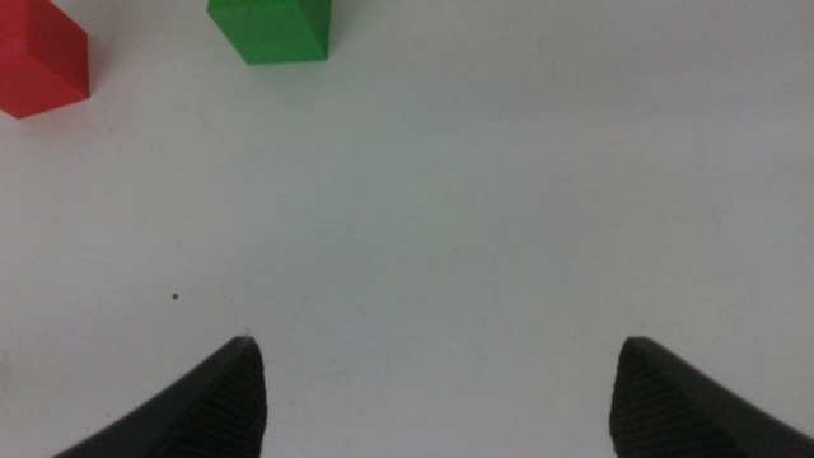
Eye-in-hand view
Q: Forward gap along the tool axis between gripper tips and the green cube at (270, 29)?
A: 23.8 centimeters
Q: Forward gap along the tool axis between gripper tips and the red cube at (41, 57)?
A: 24.1 centimeters
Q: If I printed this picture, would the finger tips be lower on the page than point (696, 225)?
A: yes
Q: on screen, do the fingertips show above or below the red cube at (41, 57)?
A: below
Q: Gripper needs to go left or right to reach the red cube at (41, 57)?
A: left
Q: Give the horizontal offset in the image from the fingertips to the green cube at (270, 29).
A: left: 8.3 centimeters
